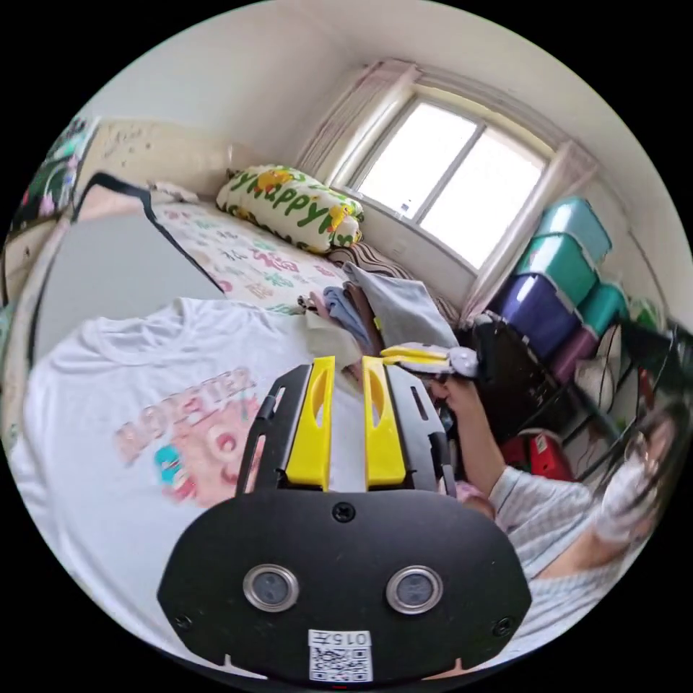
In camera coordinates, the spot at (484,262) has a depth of 129.0 centimeters.
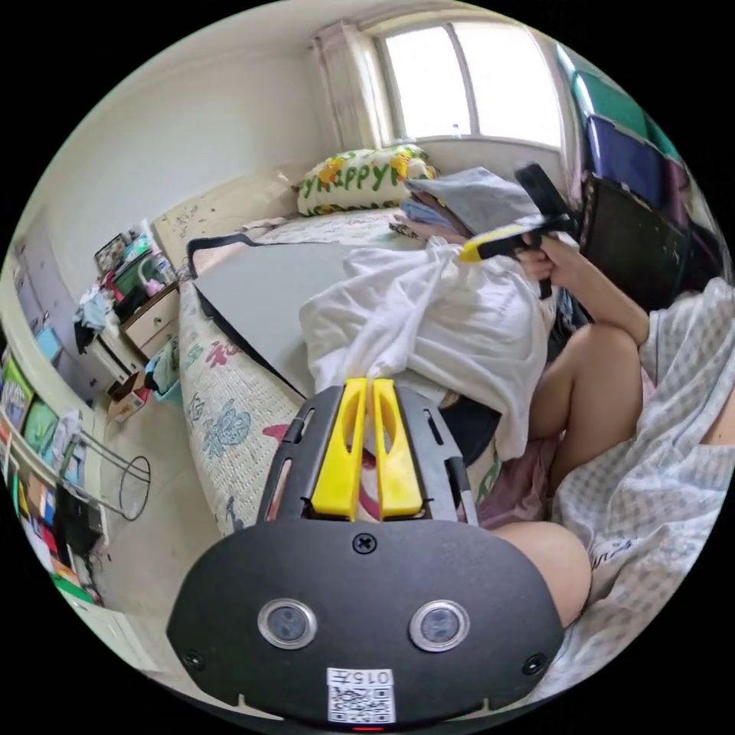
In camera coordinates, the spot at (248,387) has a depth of 26.6 centimeters.
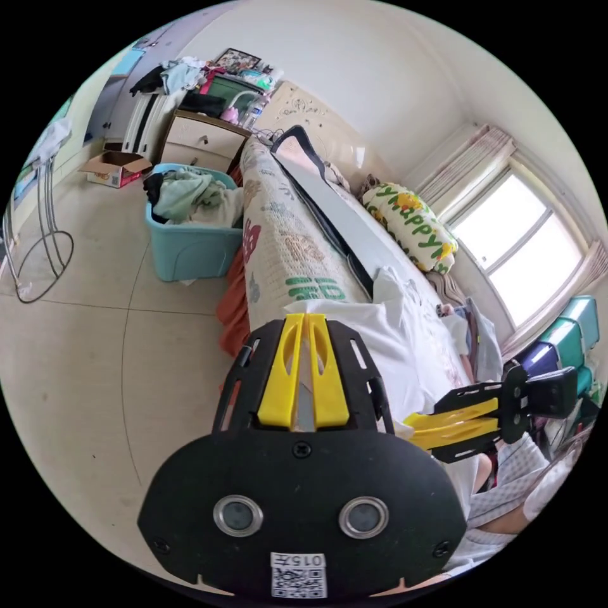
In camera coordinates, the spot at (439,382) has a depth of 26.0 centimeters.
